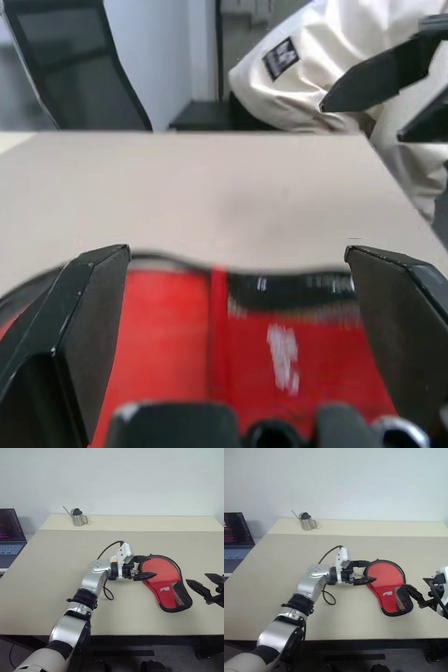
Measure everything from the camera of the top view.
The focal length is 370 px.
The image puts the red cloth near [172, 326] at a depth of 24.6 centimeters.
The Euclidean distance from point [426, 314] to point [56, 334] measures 6.5 centimeters.
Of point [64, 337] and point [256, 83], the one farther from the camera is point [256, 83].
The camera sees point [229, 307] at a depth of 25.2 centimeters.
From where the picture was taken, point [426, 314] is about 6.9 centimeters away.
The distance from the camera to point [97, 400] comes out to 7.2 centimeters.
